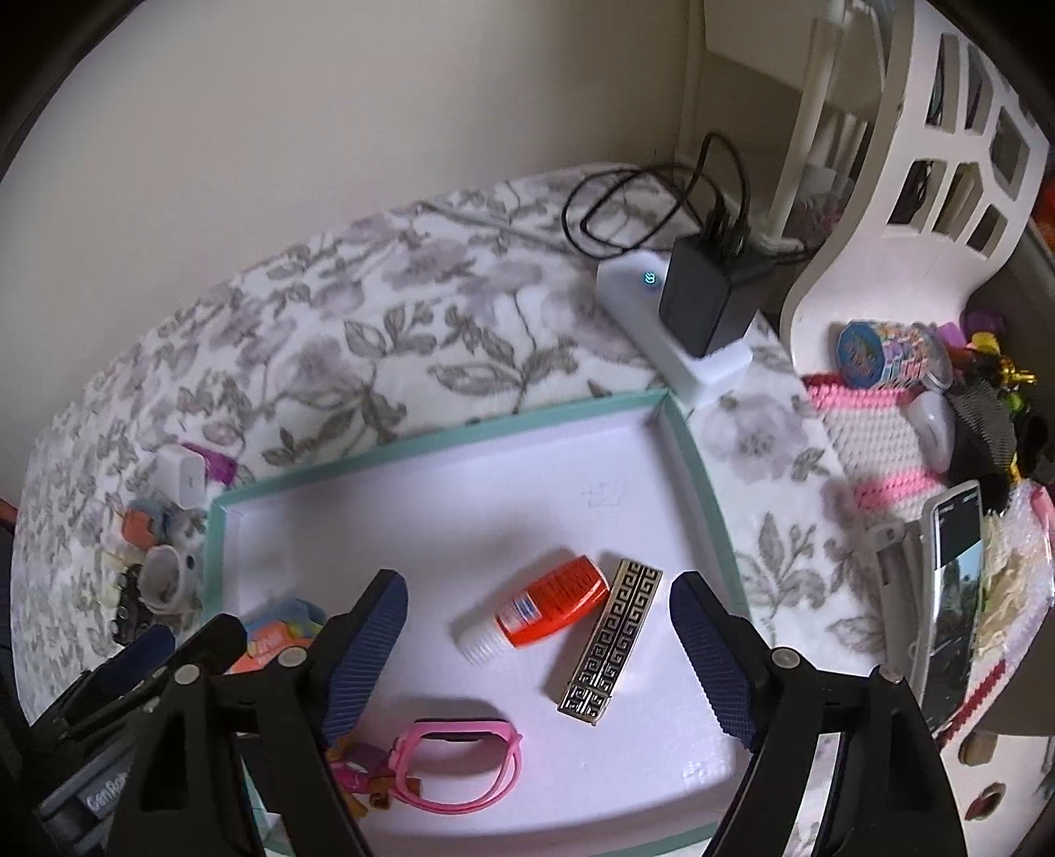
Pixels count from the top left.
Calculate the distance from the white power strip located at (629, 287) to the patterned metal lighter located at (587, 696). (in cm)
23.8 cm.
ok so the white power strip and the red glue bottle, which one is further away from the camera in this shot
The white power strip.
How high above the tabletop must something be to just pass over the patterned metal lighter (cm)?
1.8 cm.
